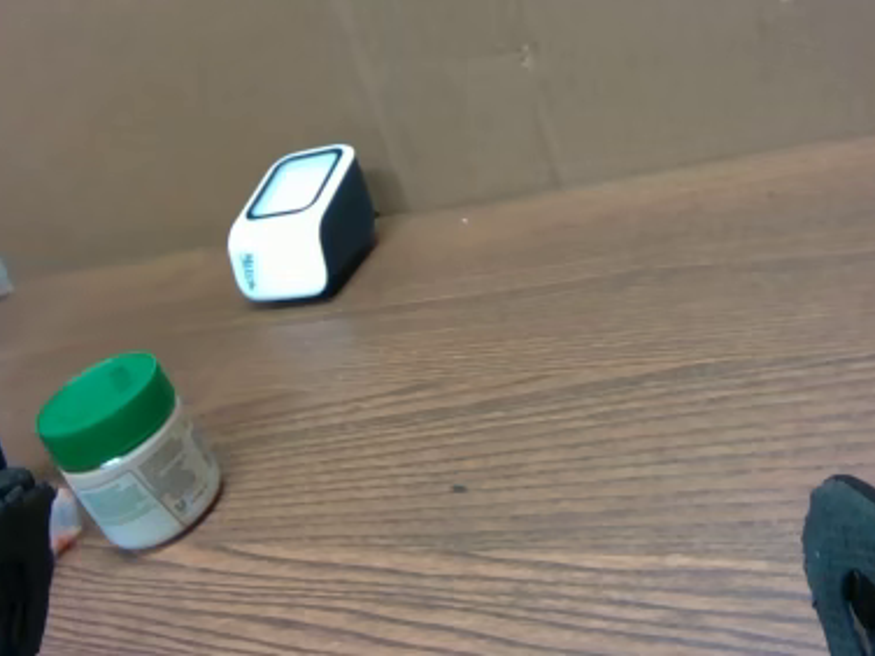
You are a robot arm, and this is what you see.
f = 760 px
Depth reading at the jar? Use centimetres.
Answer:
about 36.7 cm
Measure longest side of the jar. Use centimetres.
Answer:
about 9.8 cm
